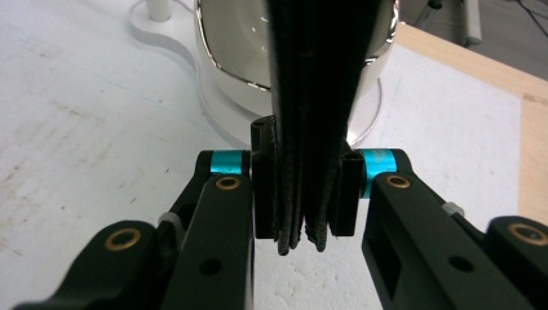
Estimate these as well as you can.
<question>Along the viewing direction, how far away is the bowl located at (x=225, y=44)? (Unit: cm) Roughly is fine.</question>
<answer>20 centimetres.</answer>
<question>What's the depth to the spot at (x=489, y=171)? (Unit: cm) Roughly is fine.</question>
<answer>25 centimetres.</answer>
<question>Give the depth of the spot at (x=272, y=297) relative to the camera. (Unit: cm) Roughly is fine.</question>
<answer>18 centimetres.</answer>
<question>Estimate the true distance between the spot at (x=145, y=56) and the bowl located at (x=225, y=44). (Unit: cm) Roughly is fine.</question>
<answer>11 centimetres.</answer>
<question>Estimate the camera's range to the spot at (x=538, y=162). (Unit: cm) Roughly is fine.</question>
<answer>29 centimetres.</answer>
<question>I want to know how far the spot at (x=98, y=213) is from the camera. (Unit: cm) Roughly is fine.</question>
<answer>19 centimetres.</answer>
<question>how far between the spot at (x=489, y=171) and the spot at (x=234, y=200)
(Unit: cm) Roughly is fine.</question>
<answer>27 centimetres.</answer>
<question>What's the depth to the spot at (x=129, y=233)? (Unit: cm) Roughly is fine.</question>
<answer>6 centimetres.</answer>
